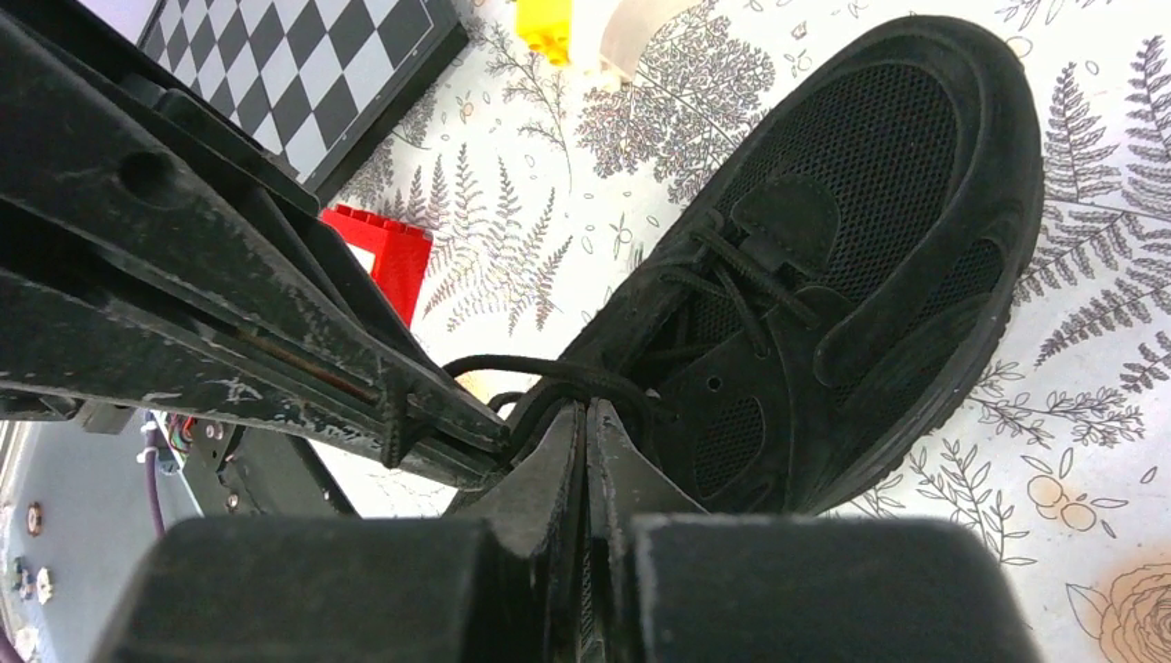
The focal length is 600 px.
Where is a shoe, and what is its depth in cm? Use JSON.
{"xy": [798, 328], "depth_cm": 16.1}
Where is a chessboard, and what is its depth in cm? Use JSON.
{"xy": [311, 69], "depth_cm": 38.5}
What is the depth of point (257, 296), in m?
0.103
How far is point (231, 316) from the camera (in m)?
0.103
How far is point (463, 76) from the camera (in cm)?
33.8
